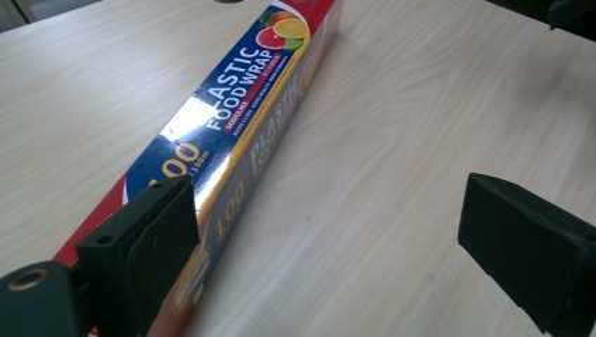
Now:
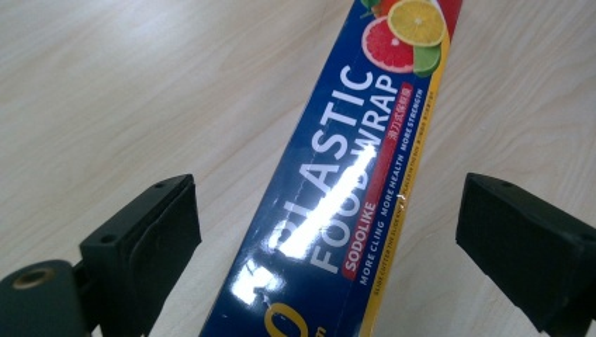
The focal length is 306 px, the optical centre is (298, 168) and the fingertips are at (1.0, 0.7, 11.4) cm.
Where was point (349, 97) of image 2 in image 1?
[243, 60]
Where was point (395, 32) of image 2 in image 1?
[276, 33]
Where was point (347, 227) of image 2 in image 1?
[229, 111]
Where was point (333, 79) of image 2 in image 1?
[236, 53]
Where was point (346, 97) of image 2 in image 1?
[241, 60]
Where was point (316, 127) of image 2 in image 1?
[222, 73]
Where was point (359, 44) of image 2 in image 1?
[254, 38]
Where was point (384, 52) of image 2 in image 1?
[268, 41]
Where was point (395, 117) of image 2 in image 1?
[268, 67]
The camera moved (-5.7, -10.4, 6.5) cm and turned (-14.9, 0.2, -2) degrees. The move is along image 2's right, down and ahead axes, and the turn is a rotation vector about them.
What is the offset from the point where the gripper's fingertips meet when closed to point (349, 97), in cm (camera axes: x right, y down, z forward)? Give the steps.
In image 1: (243, 60)
Lens distortion: small
Corrected for the turn = (243, 60) rotated by (14.9, -0.2, 2) degrees = (240, -43)
Parallax in y = -43 − 97 = -140 px
Pixels from centre = -43 − 168 = -211 px
Depth = (focal length × move down − pixels from centre × move ahead) / parallax = (306 × (-10.4) − (-211) × 6.5) / (-140) = (-3182.4 − (-1371.5)) / (-140) = -1810.9 / (-140) = 12.9 cm
Right of the camera = (x − centre x) × depth / focal length = (349 − 298) × 12.9 / 306 = 2.1 cm
Down from the camera = (y − centre y) × depth / focal length = (97 − 168) × 12.9 / 306 = -3.0 cm
Offset = (right, down, depth) − fingertips = (2.1, -3.0, 12.9) − (1.0, 0.7, 11.4) = (1.1, -3.7, 1.5) cm
Between the fingers? no
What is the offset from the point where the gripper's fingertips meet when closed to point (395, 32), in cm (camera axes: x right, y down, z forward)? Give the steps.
In image 1: (276, 33)
Lens distortion: small
Corrected for the turn = (276, 33) rotated by (14.9, -0.2, 2) degrees = (278, -78)
Parallax in x = 278 − 395 = -117 px
Pixels from centre = 278 − 298 = -20 px
Depth = (focal length × move right − pixels from centre × move ahead) / parallax = (306 × (-5.7) − (-20) × 6.5) / (-117) = (-1744.2 − (-130)) / (-117) = -1614.2 / (-117) = 13.8 cm
Right of the camera = (x − centre x) × depth / focal length = (395 − 298) × 13.8 / 306 = 4.4 cm
Down from the camera = (y − centre y) × depth / focal length = (32 − 168) × 13.8 / 306 = -6.1 cm
Offset = (right, down, depth) − fingertips = (4.4, -6.1, 13.8) − (1.0, 0.7, 11.4) = (3.4, -6.8, 2.4) cm
Between the fingers? no
